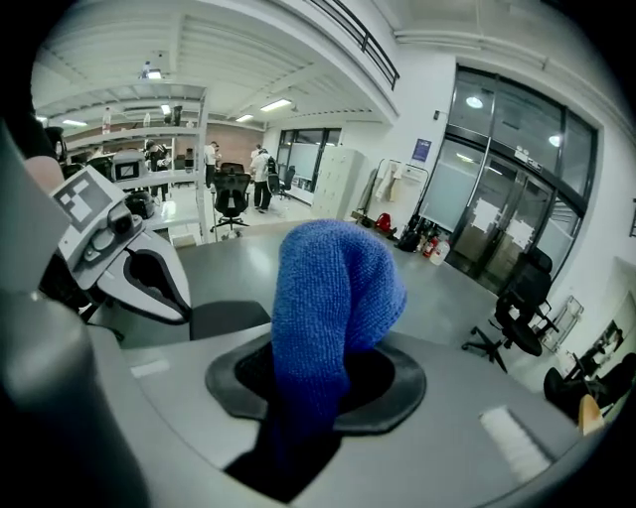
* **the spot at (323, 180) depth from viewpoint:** 12 feet
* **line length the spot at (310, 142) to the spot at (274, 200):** 8 feet
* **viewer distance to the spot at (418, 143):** 7 feet
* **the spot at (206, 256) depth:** 4 feet
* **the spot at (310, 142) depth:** 15 feet
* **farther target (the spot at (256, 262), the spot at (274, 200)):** the spot at (274, 200)
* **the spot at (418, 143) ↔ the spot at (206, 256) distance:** 13 feet
